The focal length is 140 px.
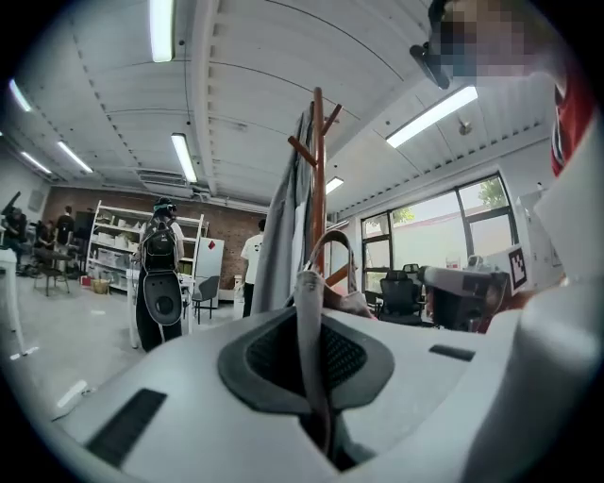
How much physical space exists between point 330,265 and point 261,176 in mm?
3581

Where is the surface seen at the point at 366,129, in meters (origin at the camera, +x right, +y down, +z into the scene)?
(0.816, -1.415, 1.463)

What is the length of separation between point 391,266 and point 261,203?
13.107 feet

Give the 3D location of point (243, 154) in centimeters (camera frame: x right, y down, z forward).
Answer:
(-105.4, -154.5, 222.8)

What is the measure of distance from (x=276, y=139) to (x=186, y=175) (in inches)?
70.02

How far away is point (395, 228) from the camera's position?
337.2 centimetres

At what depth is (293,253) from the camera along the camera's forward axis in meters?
0.311

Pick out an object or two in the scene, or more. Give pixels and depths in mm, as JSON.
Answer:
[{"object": "stand", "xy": [318, 171], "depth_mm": 324}]

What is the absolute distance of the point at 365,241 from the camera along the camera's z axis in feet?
13.902

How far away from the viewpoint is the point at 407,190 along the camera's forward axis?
8.820 ft

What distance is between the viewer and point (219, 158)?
228.3 centimetres

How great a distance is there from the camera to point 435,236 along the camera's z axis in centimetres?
246.9

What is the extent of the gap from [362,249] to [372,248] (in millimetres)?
304

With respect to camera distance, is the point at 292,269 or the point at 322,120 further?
the point at 322,120

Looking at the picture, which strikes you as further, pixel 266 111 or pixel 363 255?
pixel 363 255

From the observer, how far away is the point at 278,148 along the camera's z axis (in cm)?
212.0

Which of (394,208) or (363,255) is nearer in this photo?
(394,208)

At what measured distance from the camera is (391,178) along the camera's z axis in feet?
8.811
